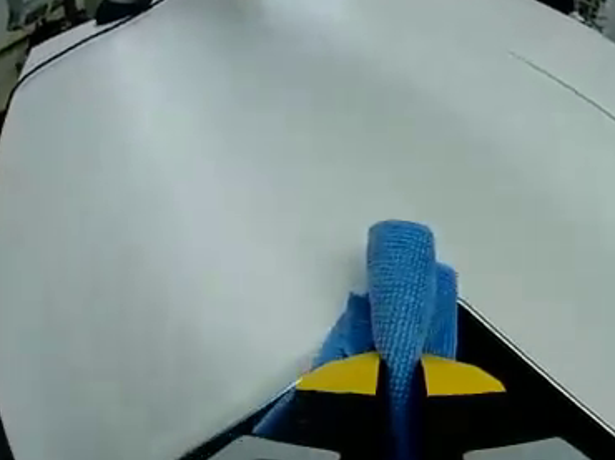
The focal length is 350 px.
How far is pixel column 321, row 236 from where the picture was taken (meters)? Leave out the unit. 0.17
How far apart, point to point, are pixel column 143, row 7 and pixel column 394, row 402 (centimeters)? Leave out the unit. 57
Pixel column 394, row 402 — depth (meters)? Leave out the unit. 0.09
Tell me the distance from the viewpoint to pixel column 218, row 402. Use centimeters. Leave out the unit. 12
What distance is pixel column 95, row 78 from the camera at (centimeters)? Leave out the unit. 29
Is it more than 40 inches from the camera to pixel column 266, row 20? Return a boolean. false
